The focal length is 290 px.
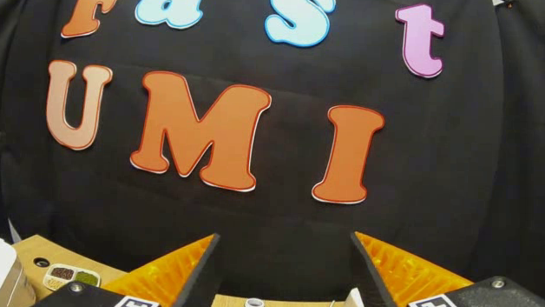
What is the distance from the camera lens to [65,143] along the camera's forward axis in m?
0.773

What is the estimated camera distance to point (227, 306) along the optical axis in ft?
2.334

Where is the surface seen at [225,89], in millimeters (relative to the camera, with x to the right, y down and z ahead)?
(-138, -207, 777)

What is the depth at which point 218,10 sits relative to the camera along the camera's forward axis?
0.753m

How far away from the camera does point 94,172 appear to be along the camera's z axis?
31.40 inches

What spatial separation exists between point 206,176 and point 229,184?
0.070 meters

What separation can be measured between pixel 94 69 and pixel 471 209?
4.632 ft

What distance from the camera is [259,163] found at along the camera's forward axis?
2.628 feet

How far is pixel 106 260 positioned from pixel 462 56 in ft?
5.215

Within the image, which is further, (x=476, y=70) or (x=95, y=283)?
(x=476, y=70)

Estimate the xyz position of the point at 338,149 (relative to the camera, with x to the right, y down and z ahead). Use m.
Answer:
(0.189, -0.011, 0.792)

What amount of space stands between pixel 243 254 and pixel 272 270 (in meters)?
0.116

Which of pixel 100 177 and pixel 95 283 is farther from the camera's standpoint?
pixel 100 177

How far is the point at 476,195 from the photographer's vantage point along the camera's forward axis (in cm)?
80.3

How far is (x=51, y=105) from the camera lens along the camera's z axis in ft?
2.477

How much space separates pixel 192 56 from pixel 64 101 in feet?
1.657

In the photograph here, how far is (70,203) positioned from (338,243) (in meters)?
0.940

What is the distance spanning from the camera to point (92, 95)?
2.491 feet

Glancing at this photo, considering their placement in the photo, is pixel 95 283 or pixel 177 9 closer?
pixel 95 283

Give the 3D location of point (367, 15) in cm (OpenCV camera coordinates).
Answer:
(31.5, -50.9, 77.8)

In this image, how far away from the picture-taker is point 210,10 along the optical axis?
2.466 ft
